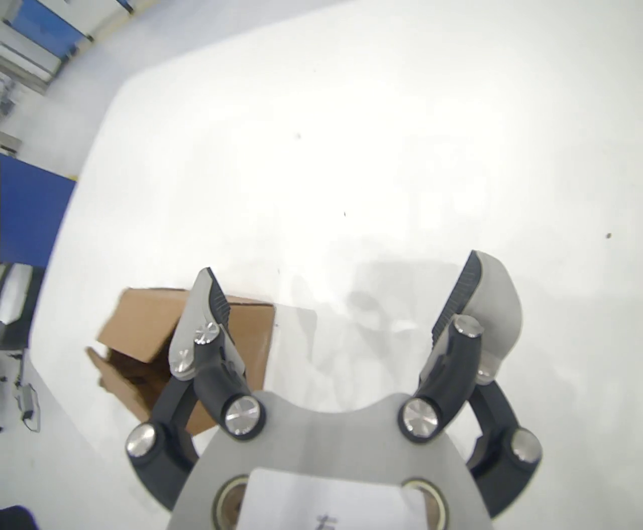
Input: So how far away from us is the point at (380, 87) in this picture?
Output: 223 millimetres
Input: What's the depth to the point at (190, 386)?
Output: 77 millimetres
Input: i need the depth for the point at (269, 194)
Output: 242 millimetres
